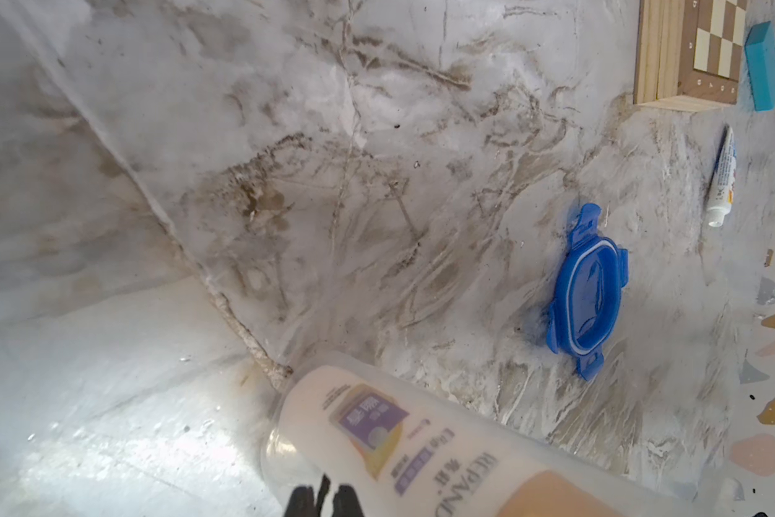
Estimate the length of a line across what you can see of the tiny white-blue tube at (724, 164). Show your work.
True size ~ 10.7 cm
Edges: (715, 228), (730, 128)
Size in pixels = sqrt((730 - 715)**2 + (228 - 128)**2) = 101 px
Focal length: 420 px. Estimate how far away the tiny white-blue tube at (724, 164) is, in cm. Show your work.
Depth = focal length * true size / size in pixels = 420 * 10.7 / 101 = 44.5 cm
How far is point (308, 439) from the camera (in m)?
0.155
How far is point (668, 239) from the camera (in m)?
0.395
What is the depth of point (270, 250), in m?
0.172
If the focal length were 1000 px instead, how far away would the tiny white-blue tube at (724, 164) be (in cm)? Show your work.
Depth = focal length * true size / size in pixels = 1000 * 10.7 / 101 = 105.9 cm
